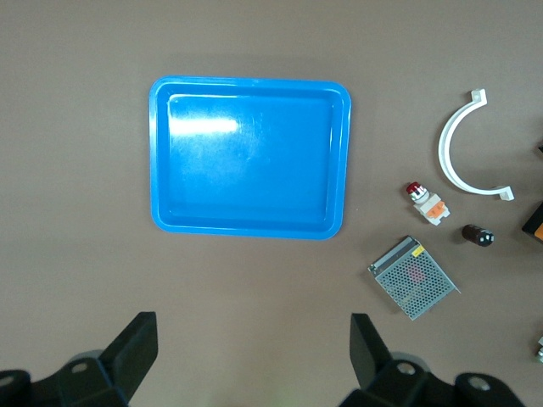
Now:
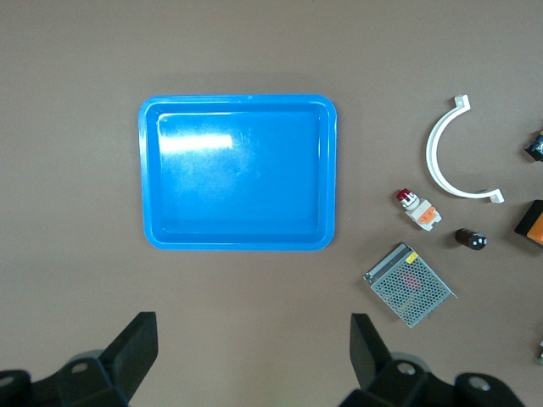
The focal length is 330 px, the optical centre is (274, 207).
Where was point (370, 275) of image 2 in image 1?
[375, 266]
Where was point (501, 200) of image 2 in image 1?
[511, 198]
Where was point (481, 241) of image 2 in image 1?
[488, 237]
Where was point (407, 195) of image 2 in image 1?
[417, 188]
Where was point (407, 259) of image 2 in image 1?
[413, 253]
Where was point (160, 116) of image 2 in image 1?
[171, 97]
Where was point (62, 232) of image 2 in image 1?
[68, 210]
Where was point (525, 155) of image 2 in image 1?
[538, 153]
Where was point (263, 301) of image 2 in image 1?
[267, 287]
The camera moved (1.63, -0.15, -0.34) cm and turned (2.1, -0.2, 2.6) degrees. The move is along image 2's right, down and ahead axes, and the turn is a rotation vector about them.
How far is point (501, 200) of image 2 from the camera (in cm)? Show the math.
In image 1: (511, 198)
Lens distortion: small
With the camera's turn undone = (511, 198) rotated by (-2.1, 0.2, -2.6) degrees = (512, 199)
Disparity in x = 512 − 501 = 11 px
Pixels from centre = 512 − 274 = 238 px
Depth = (focal length × move right − pixels from centre × move ahead) ÷ disparity = (330 × 1.63 − 238 × (-0.34)) ÷ 11 = (537.9 − (-80.92)) ÷ 11 = 618.82 ÷ 11 = 56.3 cm
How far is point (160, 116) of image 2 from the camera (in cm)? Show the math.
In image 1: (171, 97)
Lens distortion: small
With the camera's turn undone = (171, 97) rotated by (-2.1, 0.2, -2.6) degrees = (169, 115)
Disparity in x = 169 − 160 = 9 px, too small to triangulate
Depth ≈ 57.5 cm
